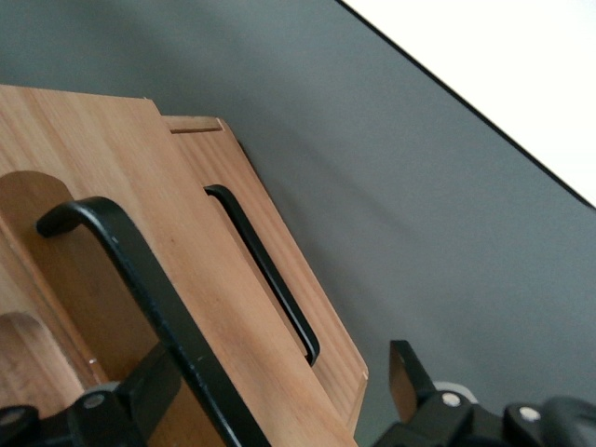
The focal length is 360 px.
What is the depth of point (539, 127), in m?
0.302
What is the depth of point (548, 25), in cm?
28.3
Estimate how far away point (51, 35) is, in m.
0.456
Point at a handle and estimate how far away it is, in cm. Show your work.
Position in the image: (228, 200)
Edge pixels: (214, 184), (317, 355)
Apparent size = √((317 − 214)² + (355 − 184)²) = 200 px
Real size ≈ 15.9 cm
Depth = focal length × real size ÷ apparent size = 360 × 15.9 ÷ 200 = 28.6 cm
